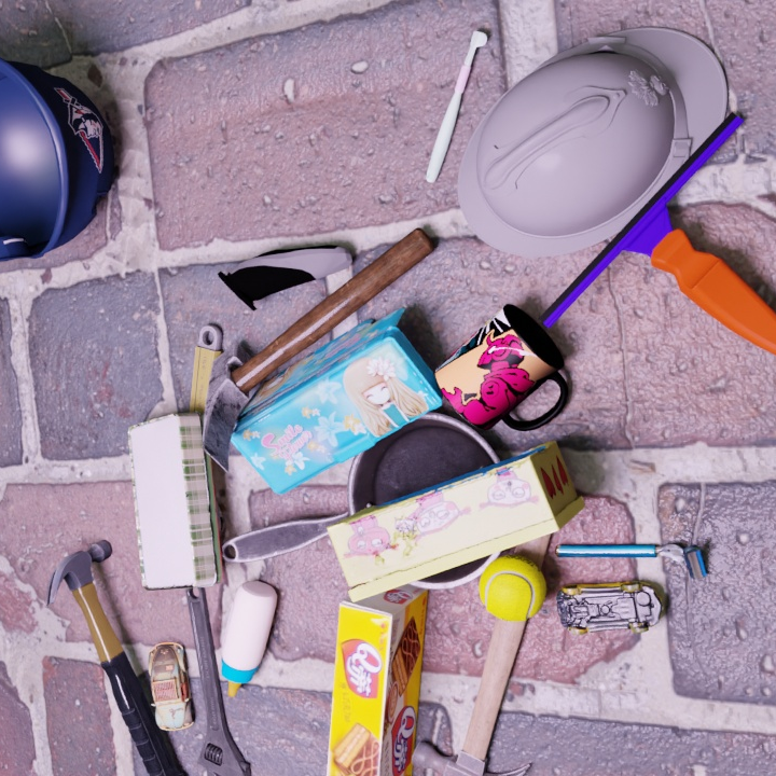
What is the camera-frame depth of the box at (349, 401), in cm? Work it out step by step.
Opposite edges: (242, 455), (420, 354)
True span parallel to the image plane: about 22.2 cm
Span in pixels = sqrt((420 - 242)^2 + (455 - 354)^2) = 205 px
Focal length: about 990 px
Depth = focal length * true span / span in pixels = 990 * 22.2 / 205 = 107.2 cm
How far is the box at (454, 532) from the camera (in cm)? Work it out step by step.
Opposite edges: (339, 563), (571, 478)
True span parallel to the image plane: about 23.9 cm
Span in pixels = sqrt((571 - 339)^2 + (563 - 478)^2) = 247 px
Depth = focal length * true span / span in pixels = 990 * 23.9 / 247 = 95.8 cm
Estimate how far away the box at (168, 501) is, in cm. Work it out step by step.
Opposite edges: (165, 416), (182, 588)
True span parallel to the image plane: about 20.5 cm
Span in pixels = sqrt((182 - 165)^2 + (588 - 416)^2) = 173 px
Depth = focal length * true span / span in pixels = 990 * 20.5 / 173 = 117.3 cm
